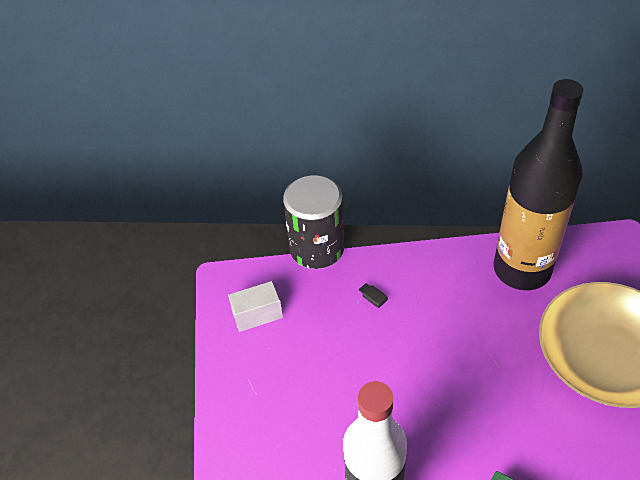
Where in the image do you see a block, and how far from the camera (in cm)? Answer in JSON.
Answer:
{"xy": [255, 306], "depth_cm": 96.2}

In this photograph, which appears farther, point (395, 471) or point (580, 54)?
point (580, 54)

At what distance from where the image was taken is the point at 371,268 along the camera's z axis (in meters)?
1.039

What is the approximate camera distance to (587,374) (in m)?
0.922

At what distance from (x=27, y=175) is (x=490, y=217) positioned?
0.899m

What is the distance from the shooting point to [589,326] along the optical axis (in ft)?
3.158

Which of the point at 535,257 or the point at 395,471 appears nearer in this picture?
the point at 395,471

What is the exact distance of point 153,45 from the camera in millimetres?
1249

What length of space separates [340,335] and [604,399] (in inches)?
12.42

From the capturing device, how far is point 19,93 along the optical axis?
134.5 cm

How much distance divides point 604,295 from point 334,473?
15.66 inches

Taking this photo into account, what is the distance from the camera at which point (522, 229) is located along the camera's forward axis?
921mm

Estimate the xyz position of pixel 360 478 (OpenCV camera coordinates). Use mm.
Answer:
(38, 225, 739)

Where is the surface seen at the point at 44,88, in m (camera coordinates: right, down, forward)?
(-0.468, -0.258, 1.333)

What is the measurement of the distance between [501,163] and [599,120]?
0.182 meters

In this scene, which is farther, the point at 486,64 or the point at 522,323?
the point at 486,64

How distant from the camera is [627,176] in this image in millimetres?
1419

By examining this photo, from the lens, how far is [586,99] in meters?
1.286
